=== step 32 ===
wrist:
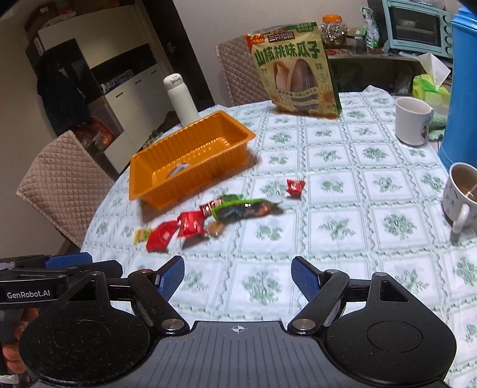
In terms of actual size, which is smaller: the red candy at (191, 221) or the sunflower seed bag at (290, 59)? the red candy
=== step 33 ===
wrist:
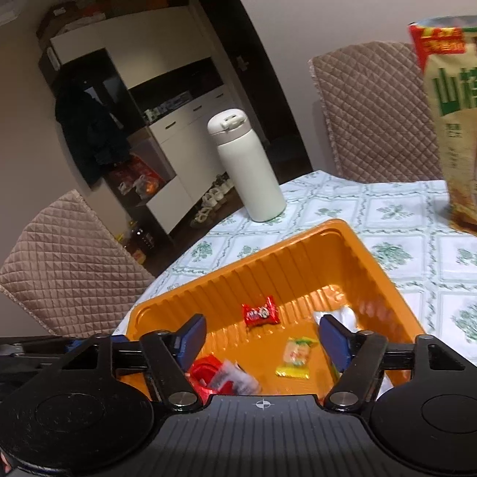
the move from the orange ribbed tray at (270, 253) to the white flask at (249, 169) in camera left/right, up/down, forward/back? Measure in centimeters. left by 2.9 cm; up by 12.7 cm; forward by 11.5 cm
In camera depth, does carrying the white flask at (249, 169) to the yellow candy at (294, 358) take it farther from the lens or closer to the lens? closer
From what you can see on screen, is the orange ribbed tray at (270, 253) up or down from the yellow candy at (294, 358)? up
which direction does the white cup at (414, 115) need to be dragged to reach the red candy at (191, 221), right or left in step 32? left
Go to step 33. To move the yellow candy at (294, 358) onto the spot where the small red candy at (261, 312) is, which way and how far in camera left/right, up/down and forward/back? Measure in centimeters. left by 3.2 cm; up by 3.4 cm; forward by 4.7 cm
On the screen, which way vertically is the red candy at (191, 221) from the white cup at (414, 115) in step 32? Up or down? down
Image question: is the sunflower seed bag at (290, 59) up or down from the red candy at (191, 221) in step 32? up
